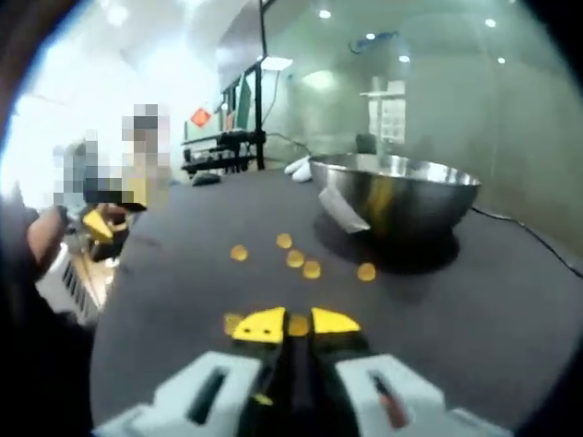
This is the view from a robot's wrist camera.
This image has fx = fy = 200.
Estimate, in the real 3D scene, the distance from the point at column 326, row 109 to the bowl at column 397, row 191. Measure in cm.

85.2

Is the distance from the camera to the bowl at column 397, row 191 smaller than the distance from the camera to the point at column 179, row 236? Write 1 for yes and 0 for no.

1

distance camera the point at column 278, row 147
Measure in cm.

132.1

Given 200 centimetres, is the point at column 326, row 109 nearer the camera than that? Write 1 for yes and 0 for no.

1

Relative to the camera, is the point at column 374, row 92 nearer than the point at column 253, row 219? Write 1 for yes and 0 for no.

0

